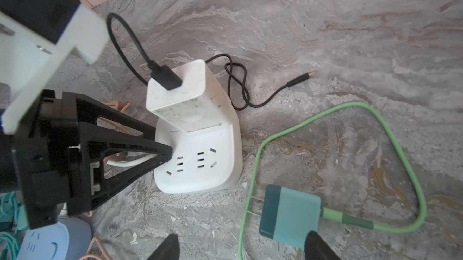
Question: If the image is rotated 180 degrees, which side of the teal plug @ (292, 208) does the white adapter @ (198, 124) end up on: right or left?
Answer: right

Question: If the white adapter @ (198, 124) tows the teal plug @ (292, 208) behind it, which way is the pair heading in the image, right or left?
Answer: left

